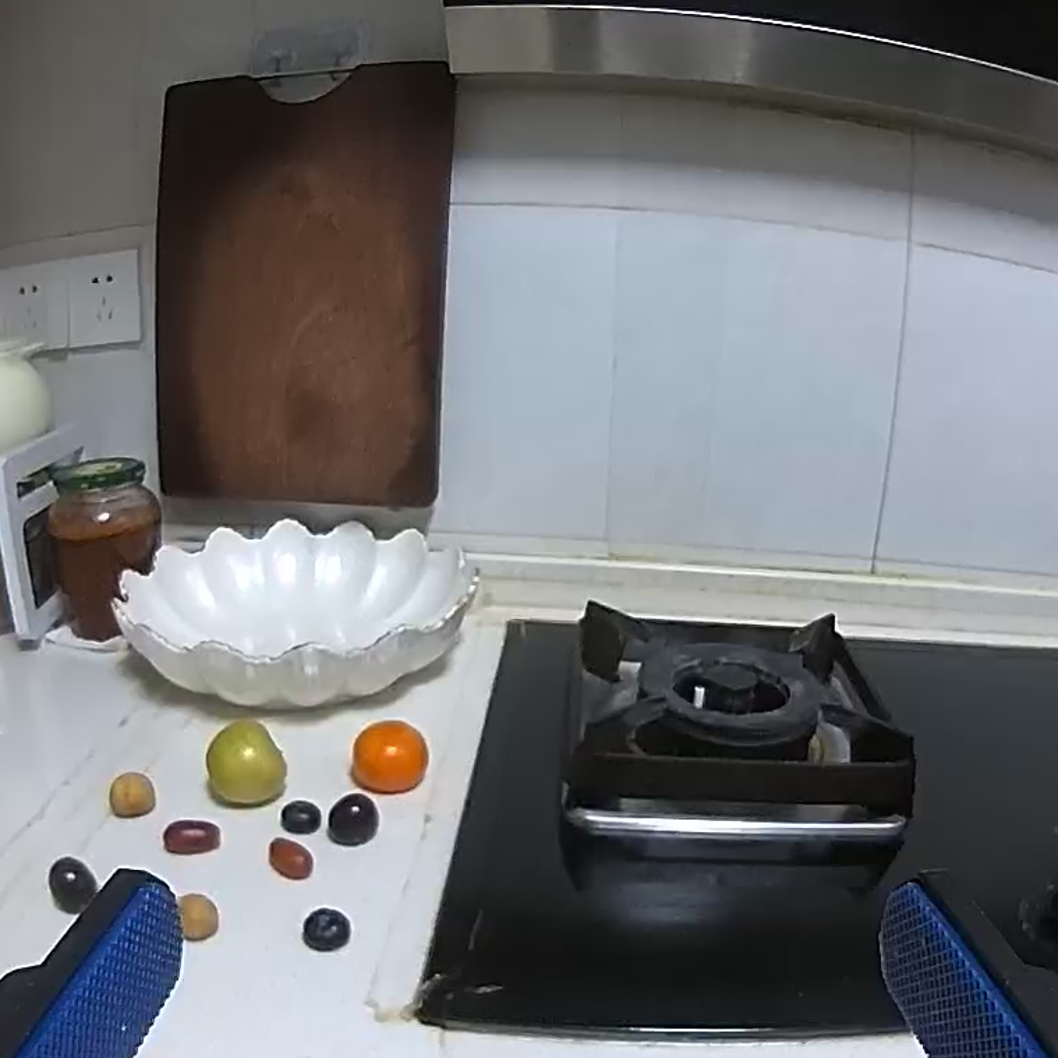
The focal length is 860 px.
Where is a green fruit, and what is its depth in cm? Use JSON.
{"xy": [243, 757], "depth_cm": 46.3}
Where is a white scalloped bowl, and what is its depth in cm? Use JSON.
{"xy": [305, 619], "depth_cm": 71.5}
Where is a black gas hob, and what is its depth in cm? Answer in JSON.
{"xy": [569, 927], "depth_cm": 39.2}
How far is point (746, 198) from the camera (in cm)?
64.9
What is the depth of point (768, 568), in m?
0.771
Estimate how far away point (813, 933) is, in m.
0.387
